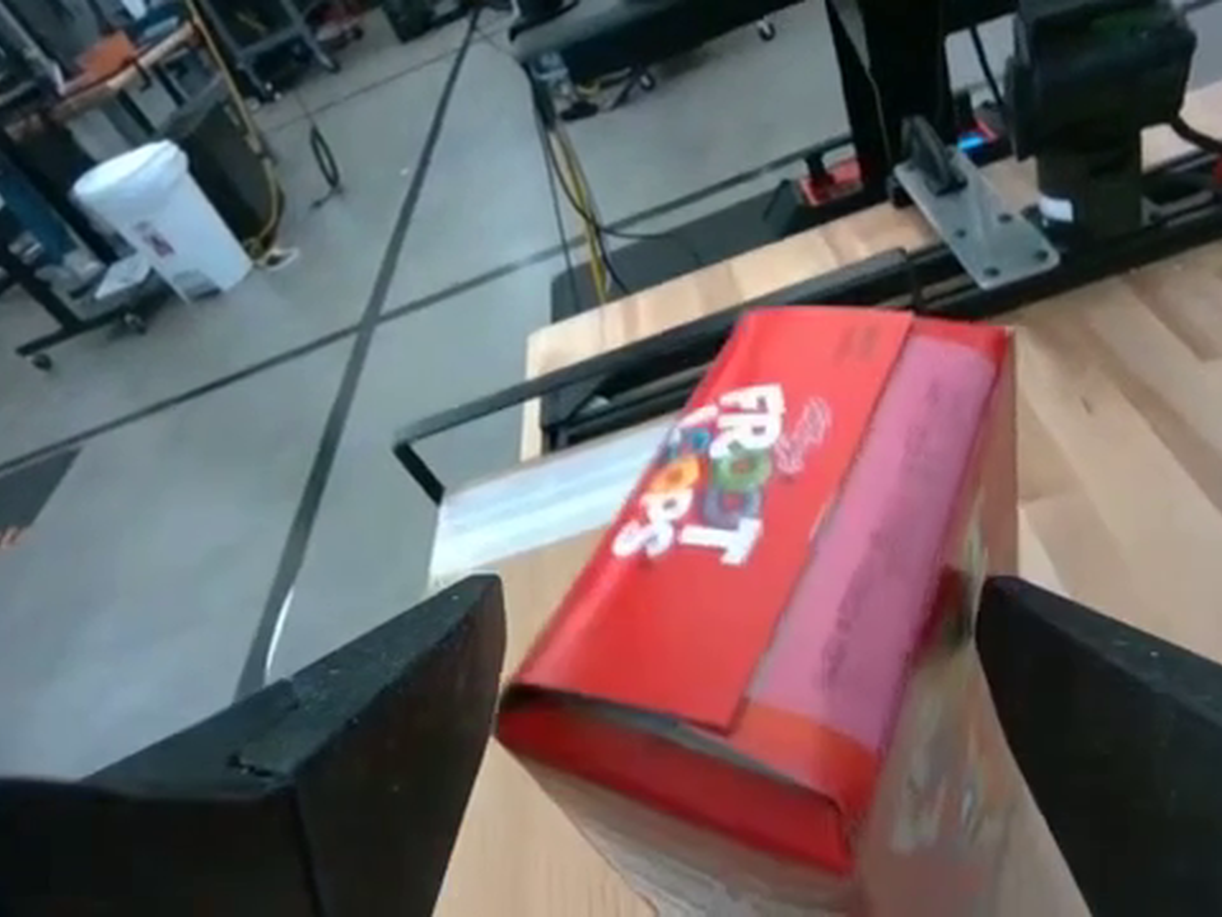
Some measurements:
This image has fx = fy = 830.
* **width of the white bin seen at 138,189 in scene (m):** 0.354
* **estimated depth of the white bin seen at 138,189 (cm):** 322.2
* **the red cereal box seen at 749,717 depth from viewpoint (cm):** 8.1
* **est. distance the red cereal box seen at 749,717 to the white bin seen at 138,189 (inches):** 155.1
